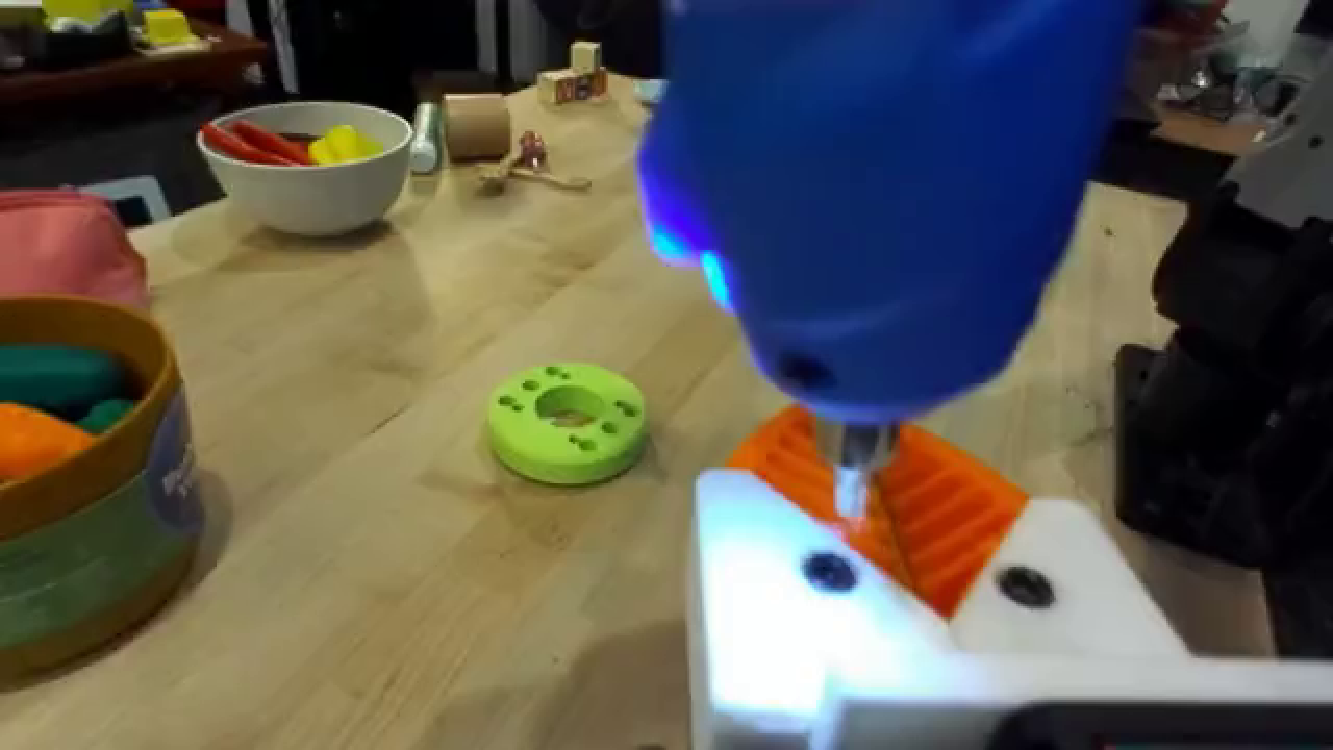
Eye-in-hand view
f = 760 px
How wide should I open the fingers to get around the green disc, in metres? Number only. 0.083
